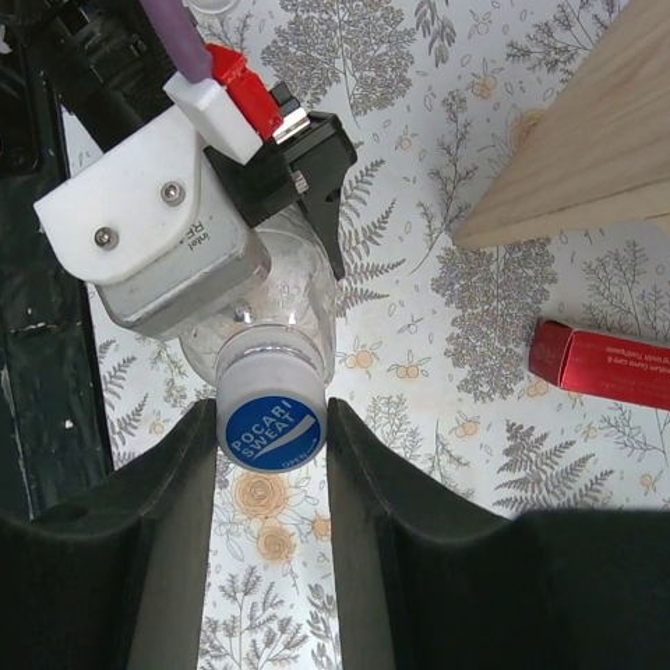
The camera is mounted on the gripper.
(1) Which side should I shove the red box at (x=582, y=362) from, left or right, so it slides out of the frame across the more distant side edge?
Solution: Right
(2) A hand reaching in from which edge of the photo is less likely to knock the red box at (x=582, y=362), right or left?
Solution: Left
